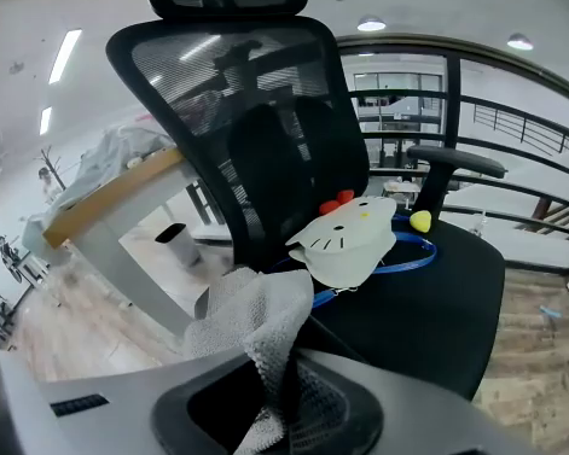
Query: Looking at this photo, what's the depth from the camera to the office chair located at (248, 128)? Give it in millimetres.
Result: 313
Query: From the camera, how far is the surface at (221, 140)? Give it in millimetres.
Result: 289
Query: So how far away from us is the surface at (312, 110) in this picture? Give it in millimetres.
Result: 387
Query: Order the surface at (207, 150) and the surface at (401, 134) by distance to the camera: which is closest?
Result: surface at (207, 150)
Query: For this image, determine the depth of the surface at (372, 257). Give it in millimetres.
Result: 326
